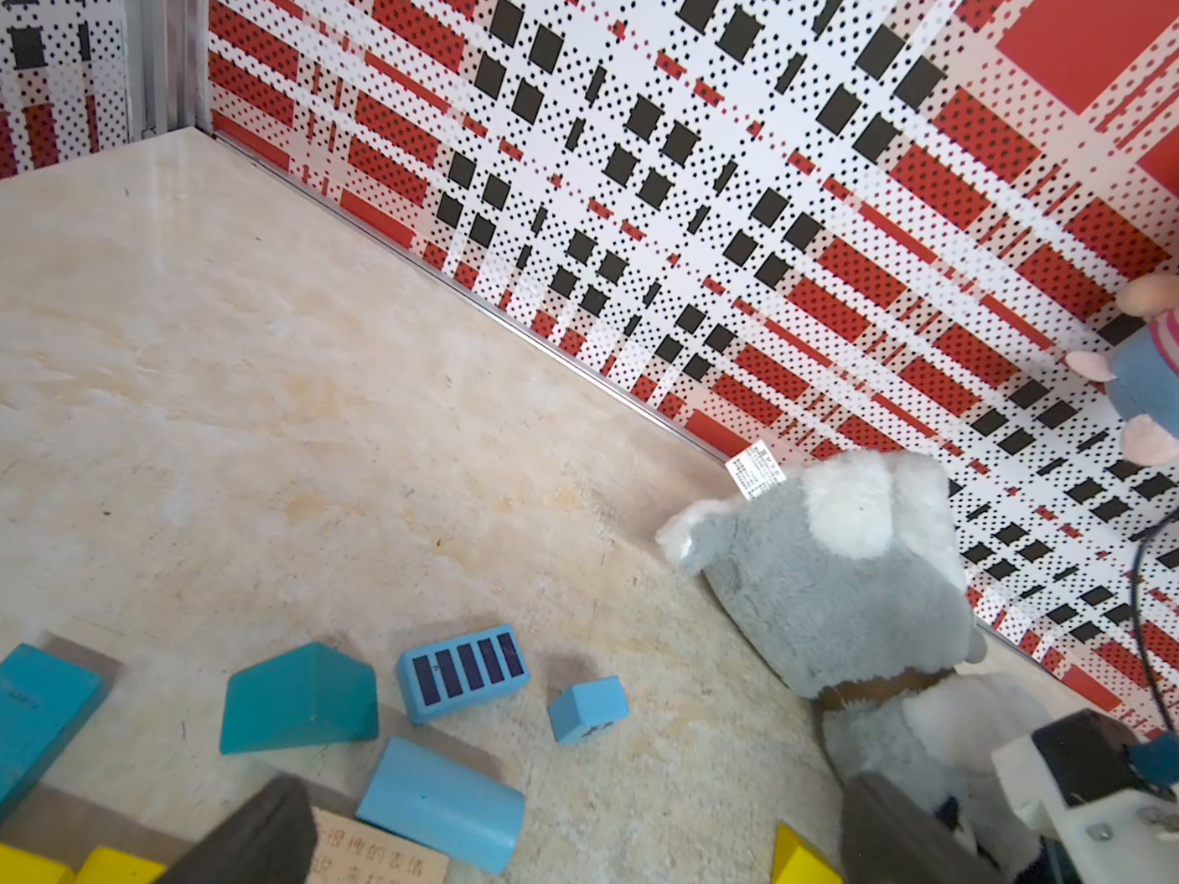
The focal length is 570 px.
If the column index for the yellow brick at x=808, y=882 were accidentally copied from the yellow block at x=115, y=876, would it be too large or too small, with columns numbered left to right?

too small

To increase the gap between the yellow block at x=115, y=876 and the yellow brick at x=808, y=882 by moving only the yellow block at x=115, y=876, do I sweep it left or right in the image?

left

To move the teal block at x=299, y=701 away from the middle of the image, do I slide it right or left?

left

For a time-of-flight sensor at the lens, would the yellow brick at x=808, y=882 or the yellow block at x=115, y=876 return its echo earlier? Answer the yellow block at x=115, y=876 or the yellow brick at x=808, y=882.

the yellow block

